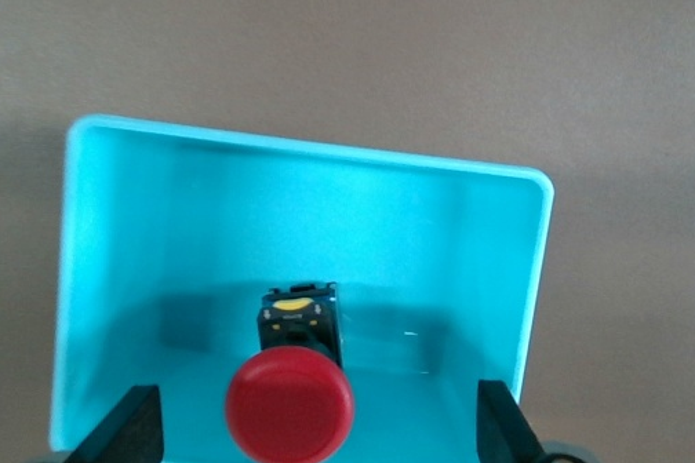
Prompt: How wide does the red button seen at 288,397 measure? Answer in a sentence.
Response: It measures about 3.7 centimeters.

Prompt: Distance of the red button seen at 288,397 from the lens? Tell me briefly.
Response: Approximately 15.4 centimeters.

